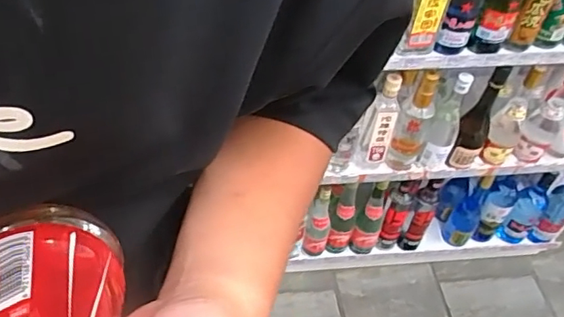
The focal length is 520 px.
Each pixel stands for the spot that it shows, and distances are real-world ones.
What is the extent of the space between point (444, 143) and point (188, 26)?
104.1cm

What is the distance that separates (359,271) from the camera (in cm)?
150.5

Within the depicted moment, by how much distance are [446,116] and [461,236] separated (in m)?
0.494

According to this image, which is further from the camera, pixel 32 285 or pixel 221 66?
pixel 221 66

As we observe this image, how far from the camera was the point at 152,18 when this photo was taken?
19.3cm

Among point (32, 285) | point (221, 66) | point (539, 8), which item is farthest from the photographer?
point (539, 8)

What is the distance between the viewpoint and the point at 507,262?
1590mm

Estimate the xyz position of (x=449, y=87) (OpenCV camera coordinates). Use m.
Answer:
(0.361, -0.152, 1.173)

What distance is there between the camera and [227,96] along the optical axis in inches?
9.42

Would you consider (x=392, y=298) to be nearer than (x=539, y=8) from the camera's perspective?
No

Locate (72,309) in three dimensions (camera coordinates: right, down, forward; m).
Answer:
(-0.083, 0.060, 0.195)

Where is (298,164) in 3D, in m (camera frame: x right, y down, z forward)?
(0.009, 0.004, 0.315)

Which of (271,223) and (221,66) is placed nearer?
(221,66)

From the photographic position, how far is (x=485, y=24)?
1017mm

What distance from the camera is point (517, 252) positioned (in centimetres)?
158.4

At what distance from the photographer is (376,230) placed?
1378 mm

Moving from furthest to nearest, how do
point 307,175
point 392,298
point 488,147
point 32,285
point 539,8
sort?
point 392,298 > point 488,147 > point 539,8 > point 307,175 > point 32,285

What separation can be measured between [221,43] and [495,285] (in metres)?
1.543

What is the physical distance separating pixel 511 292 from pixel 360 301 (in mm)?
451

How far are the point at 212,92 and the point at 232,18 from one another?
34 mm

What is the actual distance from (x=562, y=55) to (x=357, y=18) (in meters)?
0.928

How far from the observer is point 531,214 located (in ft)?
4.767

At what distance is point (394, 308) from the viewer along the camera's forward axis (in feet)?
4.761
